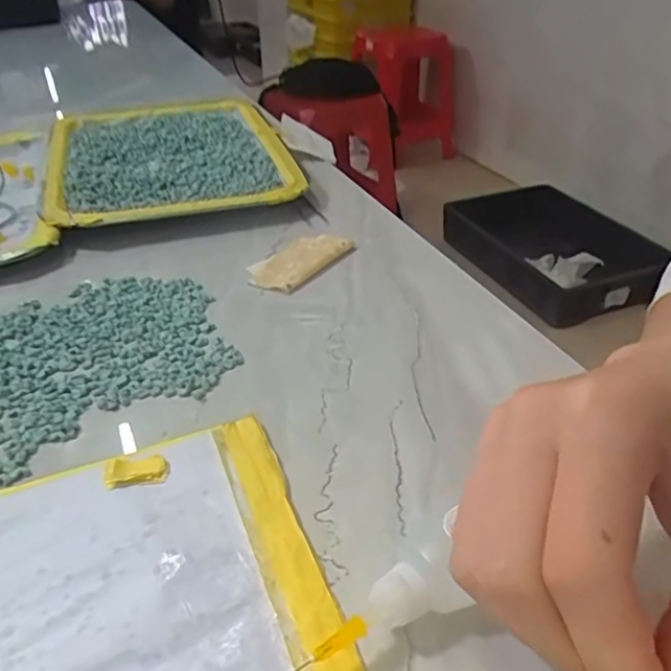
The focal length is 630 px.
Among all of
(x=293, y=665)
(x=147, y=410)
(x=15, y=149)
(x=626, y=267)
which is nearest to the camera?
(x=293, y=665)

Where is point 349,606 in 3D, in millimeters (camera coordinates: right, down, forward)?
(5, 90, 210)

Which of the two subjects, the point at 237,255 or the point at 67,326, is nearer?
the point at 67,326

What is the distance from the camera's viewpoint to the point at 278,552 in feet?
0.74

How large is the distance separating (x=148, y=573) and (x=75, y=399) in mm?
112

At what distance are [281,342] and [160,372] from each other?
0.06m

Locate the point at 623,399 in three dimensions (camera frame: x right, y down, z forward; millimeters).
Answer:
(66, 15, 143)

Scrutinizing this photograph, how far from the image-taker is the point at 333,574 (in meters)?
0.22

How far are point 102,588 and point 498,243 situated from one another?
200.4cm

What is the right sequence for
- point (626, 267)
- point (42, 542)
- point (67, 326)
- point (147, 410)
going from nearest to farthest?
point (42, 542), point (147, 410), point (67, 326), point (626, 267)

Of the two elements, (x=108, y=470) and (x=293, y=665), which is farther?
(x=108, y=470)

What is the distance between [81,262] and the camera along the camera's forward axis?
423mm

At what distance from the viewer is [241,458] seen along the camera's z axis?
0.858 feet

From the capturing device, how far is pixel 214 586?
214 millimetres

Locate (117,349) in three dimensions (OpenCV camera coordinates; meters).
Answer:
(-0.115, 0.007, 0.331)

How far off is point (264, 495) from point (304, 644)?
0.204 ft

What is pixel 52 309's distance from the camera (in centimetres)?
36.0

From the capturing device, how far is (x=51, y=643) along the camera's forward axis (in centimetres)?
19.8

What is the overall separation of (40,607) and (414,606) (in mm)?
123

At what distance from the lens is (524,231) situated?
2116 millimetres

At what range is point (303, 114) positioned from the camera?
7.231 feet

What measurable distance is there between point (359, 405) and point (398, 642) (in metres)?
0.12

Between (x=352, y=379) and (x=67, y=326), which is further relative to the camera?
(x=67, y=326)
